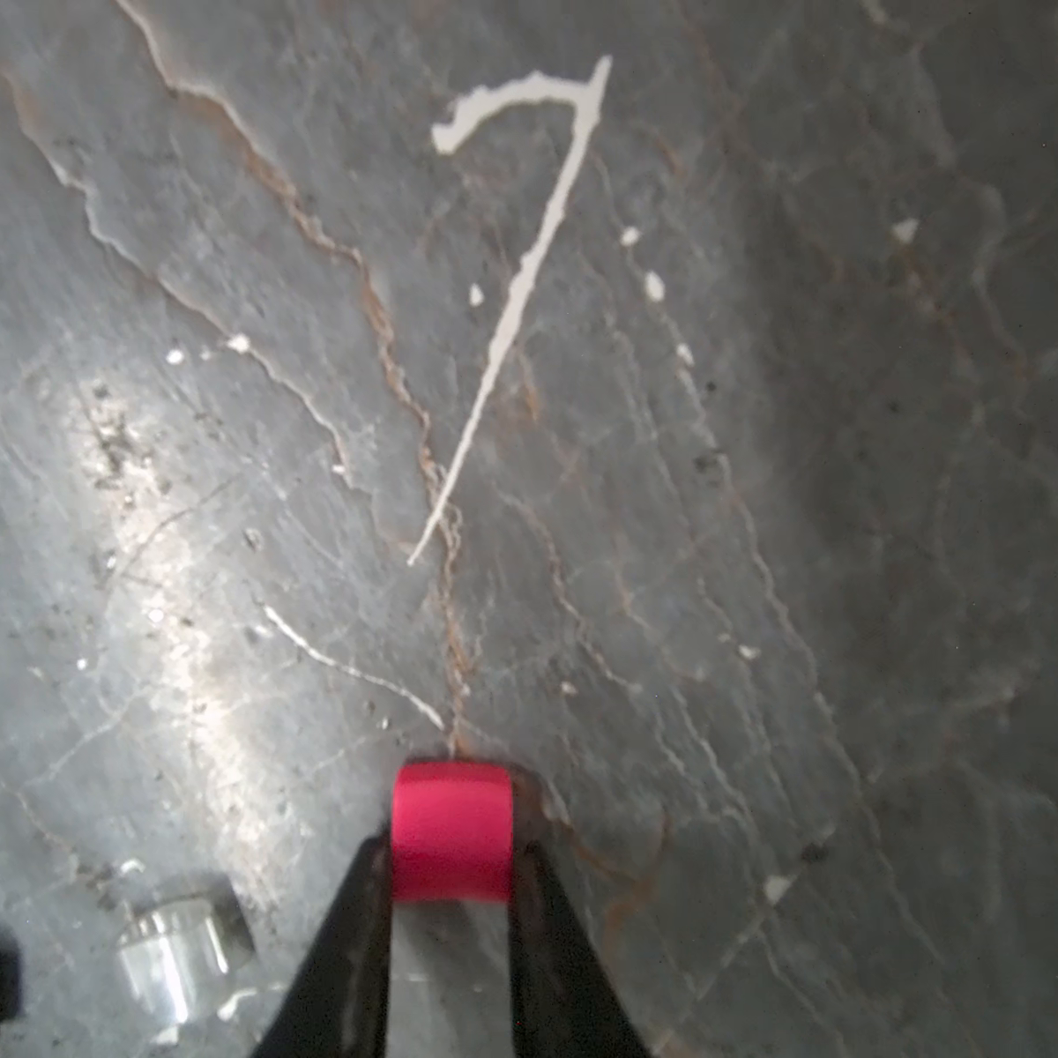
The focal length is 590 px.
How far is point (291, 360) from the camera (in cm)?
8.7
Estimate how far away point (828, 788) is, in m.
0.093
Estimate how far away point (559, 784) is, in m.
0.094
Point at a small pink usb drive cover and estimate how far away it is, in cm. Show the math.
Location: (450, 834)
Edge pixels: (390, 831), (512, 833)
Apparent size = √((512 − 390)² + (833 − 831)²) = 122 px
Real size ≈ 1.8 cm
Distance from the camera = focal length × real size ÷ apparent size = 590 × 1.8 ÷ 122 = 8.7 cm
